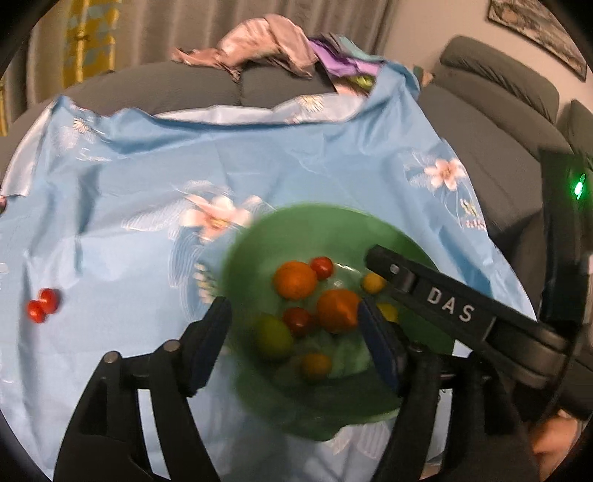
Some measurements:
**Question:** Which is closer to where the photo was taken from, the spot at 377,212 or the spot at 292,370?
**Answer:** That would be the spot at 292,370.

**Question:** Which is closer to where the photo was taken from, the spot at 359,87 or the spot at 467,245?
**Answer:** That would be the spot at 467,245.

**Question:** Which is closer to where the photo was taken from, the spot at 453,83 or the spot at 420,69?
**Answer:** That would be the spot at 453,83.

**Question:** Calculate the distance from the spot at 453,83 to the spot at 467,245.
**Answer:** Estimated: 721 mm.

